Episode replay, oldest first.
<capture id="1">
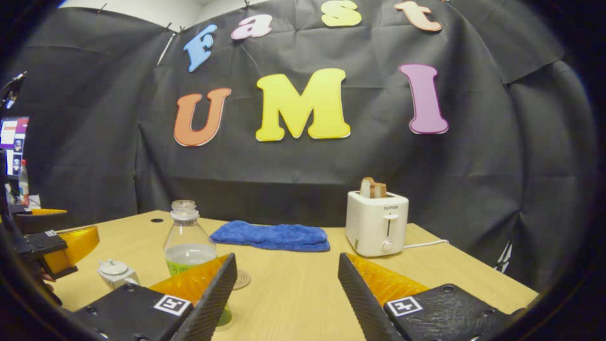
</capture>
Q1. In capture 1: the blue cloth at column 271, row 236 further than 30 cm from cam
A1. Yep.

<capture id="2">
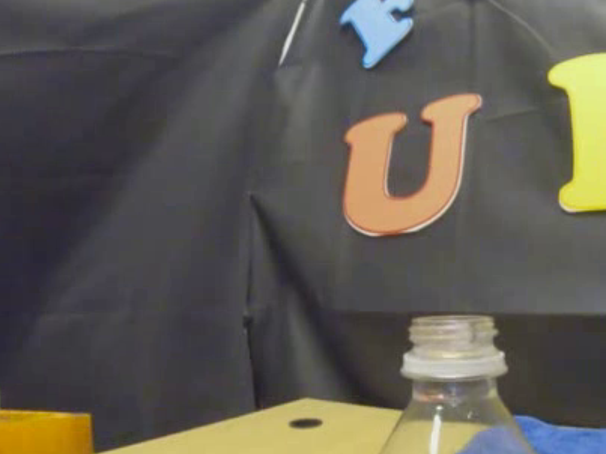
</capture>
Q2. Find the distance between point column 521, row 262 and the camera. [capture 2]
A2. The depth is 67.3 cm.

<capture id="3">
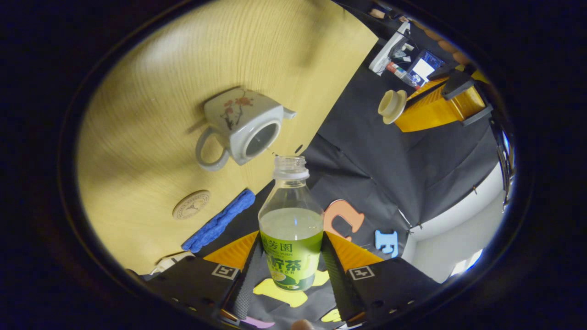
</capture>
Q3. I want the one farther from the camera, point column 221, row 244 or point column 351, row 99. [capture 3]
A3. Point column 351, row 99 is the more distant one.

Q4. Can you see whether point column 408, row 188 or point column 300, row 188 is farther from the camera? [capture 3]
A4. Point column 408, row 188 lies farther out.

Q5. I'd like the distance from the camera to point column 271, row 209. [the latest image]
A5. Close to 11.8 cm.

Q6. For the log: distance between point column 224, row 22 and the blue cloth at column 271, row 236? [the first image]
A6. Around 145.1 cm, point to point.

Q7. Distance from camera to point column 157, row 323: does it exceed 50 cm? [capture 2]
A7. Yep.

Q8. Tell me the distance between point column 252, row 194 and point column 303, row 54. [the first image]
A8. Around 70.5 cm, point to point.

